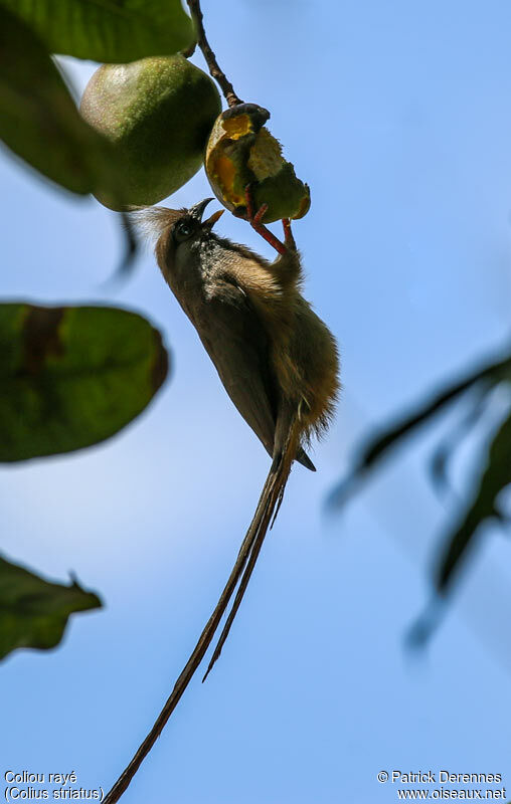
1. What width must the gripper clear to close on the bird? Report lengths in centimeters. Roughly is fine. Write numbers in words.
Six centimetres.
2. How wide is the green fruit at x=153, y=121, for grasping purposes? Report lengths in centimeters. Roughly is fine. Write numbers in words.
Six centimetres.
3. please estimate depth for the green fruit at x=153, y=121
Report lengths in centimeters. Roughly is fine. Write numbers in words.
Sixty-three centimetres.
